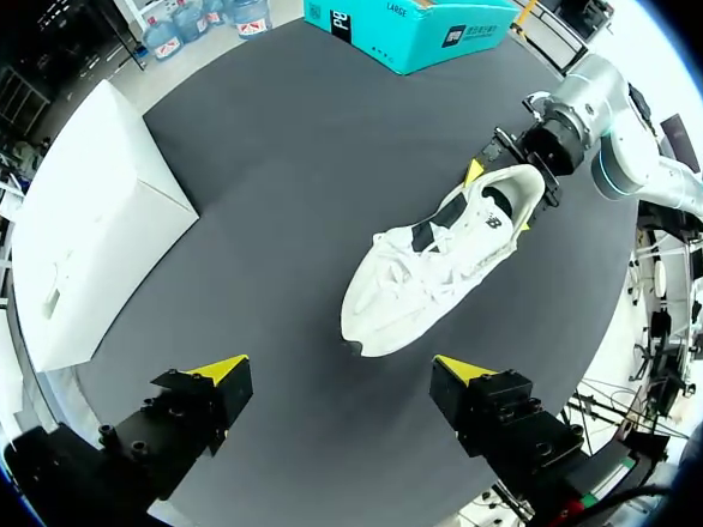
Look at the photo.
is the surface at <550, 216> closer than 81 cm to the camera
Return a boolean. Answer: True
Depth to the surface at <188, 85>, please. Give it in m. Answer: It's roughly 0.317 m from the lens.
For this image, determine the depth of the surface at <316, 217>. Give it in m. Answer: That's 0.307 m.
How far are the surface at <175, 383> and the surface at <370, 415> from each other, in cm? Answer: Close to 28.6 cm.
